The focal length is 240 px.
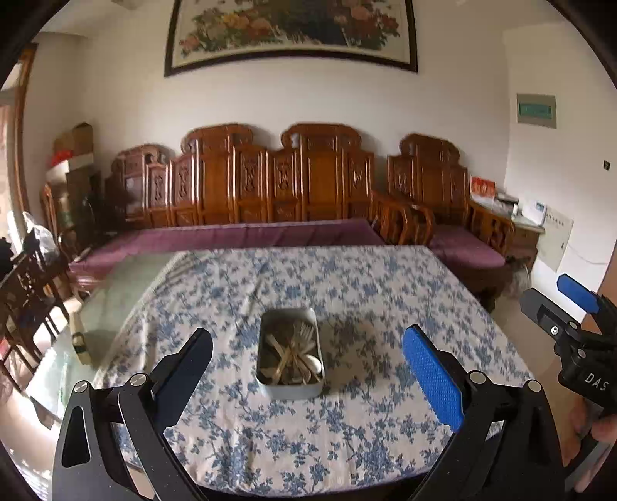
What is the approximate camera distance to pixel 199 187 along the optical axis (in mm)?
1431

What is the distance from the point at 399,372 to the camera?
43.3cm

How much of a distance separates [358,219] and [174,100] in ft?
5.225

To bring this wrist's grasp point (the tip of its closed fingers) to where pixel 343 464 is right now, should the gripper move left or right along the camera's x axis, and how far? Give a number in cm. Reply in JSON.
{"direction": "right", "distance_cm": 5.7}

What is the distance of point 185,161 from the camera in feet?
4.504

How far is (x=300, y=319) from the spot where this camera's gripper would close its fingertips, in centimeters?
43.4

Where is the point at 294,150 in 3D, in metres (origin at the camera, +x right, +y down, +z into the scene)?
(-0.091, -0.718, 1.402)

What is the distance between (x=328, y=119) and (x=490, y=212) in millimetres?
1269

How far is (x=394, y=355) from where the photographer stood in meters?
0.477

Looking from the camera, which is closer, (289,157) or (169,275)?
(169,275)

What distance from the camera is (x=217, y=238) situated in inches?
50.94

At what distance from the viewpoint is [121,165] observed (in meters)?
1.311

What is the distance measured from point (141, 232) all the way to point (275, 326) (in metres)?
1.453

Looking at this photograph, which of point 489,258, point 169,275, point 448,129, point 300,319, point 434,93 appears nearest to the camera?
point 300,319

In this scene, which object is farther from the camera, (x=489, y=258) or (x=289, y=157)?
(x=289, y=157)

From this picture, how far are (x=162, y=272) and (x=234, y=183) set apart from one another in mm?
880

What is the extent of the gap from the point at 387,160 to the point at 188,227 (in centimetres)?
143.3

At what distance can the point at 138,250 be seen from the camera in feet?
3.793

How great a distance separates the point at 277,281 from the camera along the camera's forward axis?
2.398ft

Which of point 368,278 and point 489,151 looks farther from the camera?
point 489,151

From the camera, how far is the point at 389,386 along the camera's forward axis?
0.404m

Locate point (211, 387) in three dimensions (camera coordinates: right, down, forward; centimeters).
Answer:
(-19.3, 24.8, 39.6)

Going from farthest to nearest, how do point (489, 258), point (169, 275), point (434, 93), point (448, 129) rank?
1. point (448, 129)
2. point (434, 93)
3. point (489, 258)
4. point (169, 275)

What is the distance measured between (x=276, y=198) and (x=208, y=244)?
53.1cm

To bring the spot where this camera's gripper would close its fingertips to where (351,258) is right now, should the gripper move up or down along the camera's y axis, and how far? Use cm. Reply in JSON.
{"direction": "up", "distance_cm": 5.0}

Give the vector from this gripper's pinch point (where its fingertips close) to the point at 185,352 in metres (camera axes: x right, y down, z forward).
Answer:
(-0.053, 0.004, -0.043)

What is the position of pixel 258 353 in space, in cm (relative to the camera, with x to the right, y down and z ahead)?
(-9.5, 17.4, 42.3)
